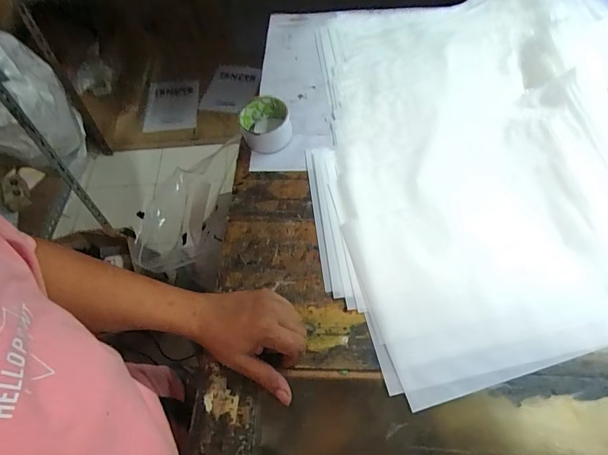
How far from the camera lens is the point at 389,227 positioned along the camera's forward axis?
547 mm

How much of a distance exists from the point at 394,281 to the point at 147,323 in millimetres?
307

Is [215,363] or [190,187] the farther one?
[190,187]

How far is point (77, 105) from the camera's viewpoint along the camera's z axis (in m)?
1.520

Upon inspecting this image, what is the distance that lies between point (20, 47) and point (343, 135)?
127.9cm

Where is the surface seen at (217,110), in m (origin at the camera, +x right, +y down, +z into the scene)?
(-0.412, -0.555, 1.814)

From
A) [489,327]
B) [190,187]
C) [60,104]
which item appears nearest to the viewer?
[489,327]

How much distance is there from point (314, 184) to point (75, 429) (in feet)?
1.419

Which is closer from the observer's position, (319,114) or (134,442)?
(134,442)

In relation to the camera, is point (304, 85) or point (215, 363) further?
point (304, 85)

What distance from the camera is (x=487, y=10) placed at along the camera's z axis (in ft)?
2.358

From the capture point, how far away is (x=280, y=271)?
1.698ft

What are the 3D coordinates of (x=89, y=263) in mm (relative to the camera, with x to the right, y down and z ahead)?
(-242, 40, 430)

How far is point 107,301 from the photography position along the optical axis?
16.38 inches

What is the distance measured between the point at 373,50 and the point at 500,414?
0.639m

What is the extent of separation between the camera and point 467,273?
510 millimetres

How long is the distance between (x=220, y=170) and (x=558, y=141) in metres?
0.592

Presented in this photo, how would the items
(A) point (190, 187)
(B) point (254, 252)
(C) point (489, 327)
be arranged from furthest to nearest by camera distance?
(A) point (190, 187)
(B) point (254, 252)
(C) point (489, 327)

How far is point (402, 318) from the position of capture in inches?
18.89

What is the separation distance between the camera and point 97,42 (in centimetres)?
160.1

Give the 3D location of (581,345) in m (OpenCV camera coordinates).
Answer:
(0.327, 0.139, 0.450)

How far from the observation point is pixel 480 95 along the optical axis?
62.1 cm
